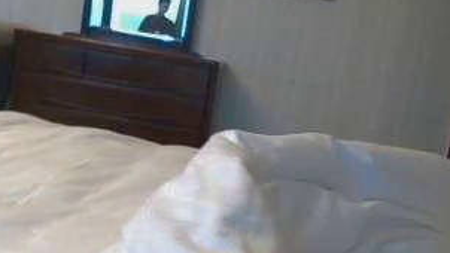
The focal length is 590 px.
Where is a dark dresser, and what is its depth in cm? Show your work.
Pixel: (149, 94)
Endpoints: (13, 73), (212, 104)
Apparent span = sqrt((212 - 13)^2 + (104 - 73)^2) = 201 px
True span ≈ 114.0 cm
Depth = focal length * true span / apparent span = 590 * 114.0 / 201 = 334.6 cm
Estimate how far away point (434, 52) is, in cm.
381.0
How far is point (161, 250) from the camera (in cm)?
37.5
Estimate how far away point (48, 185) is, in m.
1.15
